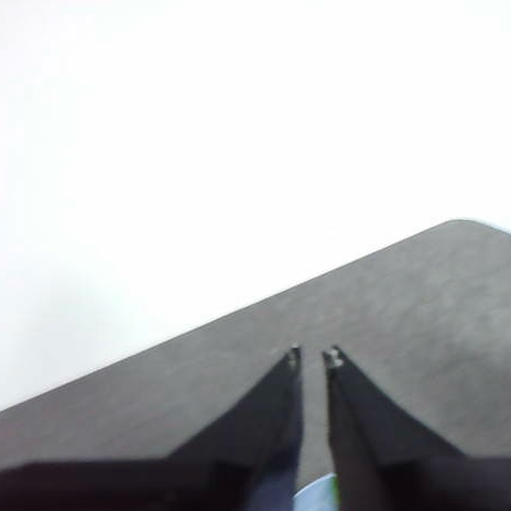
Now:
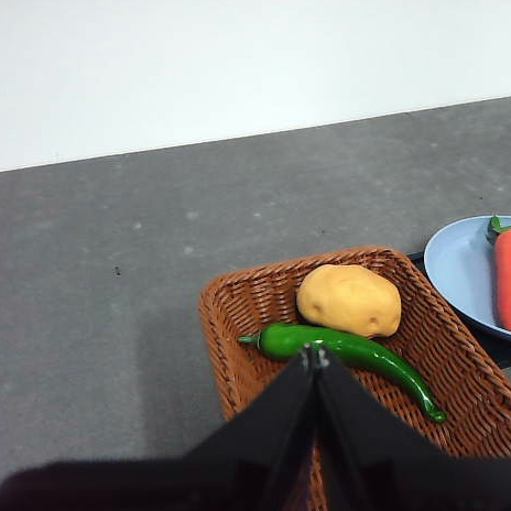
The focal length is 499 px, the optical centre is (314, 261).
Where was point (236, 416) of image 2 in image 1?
on the gripper
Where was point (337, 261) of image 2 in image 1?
out of view
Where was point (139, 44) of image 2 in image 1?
out of view
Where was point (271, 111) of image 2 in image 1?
[85, 353]
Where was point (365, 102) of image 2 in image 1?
[196, 312]
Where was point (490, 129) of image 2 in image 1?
[330, 315]
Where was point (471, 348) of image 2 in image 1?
out of view
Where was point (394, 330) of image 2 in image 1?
out of view
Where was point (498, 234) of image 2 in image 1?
hidden
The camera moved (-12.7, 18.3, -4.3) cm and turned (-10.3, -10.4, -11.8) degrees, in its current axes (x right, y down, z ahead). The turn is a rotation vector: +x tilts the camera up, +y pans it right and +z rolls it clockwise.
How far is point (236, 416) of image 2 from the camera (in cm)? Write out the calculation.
In image 1: it moves with the camera, so can't triangulate
Depth ≈ 9.3 cm
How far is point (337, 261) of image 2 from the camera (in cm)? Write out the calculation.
In image 1: out of view, so can't triangulate
Depth ≈ 45.9 cm
